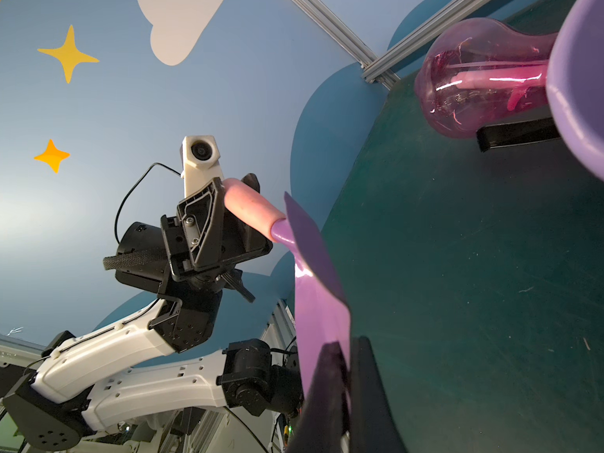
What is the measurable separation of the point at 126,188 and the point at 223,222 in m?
0.494

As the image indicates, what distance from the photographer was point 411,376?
0.317 metres

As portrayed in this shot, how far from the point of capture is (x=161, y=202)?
2.161 ft

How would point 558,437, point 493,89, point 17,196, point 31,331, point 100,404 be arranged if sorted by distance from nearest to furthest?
point 558,437 < point 493,89 < point 100,404 < point 17,196 < point 31,331

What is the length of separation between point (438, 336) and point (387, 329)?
0.085m

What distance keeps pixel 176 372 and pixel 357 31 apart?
84.3cm

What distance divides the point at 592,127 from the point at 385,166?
52.1cm

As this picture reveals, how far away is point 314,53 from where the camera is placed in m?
0.694

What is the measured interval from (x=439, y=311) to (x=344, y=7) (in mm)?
716

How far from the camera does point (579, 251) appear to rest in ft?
0.715

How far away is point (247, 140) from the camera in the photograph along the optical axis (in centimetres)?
68.2

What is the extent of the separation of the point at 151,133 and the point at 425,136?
0.608 meters

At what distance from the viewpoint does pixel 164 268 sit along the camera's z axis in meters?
0.335

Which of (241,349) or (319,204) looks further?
(319,204)

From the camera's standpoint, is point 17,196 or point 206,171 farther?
point 17,196

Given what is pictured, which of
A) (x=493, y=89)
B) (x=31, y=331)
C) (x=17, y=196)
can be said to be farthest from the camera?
(x=31, y=331)

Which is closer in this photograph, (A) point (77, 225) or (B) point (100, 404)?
(B) point (100, 404)

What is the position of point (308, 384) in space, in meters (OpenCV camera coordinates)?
(0.003, 0.055, 0.102)

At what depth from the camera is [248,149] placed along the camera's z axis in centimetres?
68.6

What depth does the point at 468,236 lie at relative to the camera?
32.8 centimetres

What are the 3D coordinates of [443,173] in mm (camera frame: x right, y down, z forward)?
(238, -83, 417)

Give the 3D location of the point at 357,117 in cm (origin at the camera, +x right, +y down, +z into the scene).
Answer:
(16.6, -29.9, 74.7)

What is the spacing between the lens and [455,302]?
305mm
